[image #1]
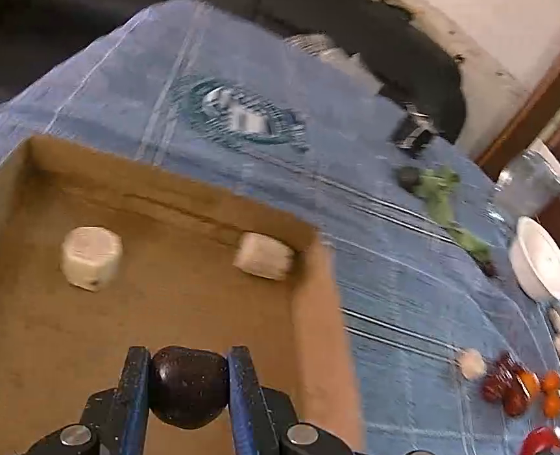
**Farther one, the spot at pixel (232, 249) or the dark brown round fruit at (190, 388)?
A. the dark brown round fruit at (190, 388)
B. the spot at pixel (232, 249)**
B.

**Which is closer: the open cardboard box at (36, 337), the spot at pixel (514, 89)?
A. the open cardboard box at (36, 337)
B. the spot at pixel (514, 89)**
A.

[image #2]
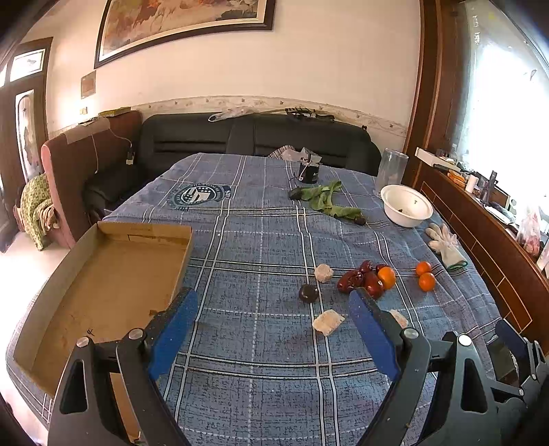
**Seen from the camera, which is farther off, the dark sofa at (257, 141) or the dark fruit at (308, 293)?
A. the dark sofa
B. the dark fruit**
A.

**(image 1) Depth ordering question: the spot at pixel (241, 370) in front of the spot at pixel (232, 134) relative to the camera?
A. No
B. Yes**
B.

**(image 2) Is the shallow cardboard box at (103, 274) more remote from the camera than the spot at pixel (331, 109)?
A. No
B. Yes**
A.

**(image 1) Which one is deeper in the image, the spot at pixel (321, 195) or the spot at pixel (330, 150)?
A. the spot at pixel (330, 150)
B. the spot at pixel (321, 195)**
A.

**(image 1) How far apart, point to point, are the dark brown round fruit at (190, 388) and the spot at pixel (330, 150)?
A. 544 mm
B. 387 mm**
B.

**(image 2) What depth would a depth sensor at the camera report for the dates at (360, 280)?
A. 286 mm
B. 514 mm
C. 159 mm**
A.

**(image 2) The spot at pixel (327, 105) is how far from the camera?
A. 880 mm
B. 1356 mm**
B.

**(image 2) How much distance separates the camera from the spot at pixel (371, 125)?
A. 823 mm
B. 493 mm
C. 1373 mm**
C.

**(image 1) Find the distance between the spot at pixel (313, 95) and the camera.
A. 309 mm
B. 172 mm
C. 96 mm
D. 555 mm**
D.

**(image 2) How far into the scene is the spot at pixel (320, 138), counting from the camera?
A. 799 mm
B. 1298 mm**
B.

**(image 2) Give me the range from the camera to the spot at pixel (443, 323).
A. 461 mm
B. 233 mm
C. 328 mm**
B.

